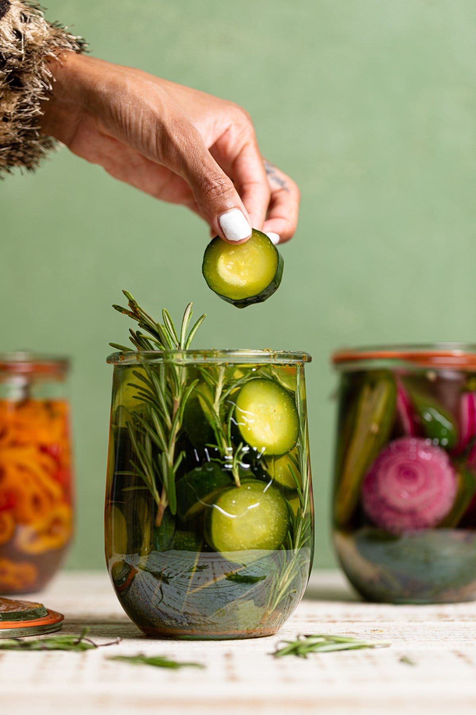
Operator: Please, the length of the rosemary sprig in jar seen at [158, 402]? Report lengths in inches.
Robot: 4.3 inches
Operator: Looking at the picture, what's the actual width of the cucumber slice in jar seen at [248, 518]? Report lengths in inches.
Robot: 1.7 inches
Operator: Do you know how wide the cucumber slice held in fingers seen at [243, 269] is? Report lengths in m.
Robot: 0.043 meters
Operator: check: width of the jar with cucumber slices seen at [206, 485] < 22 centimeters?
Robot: Yes
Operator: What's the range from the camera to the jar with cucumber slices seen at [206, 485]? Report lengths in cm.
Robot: 59.8 centimeters
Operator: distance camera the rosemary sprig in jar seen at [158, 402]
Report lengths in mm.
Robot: 608 millimeters
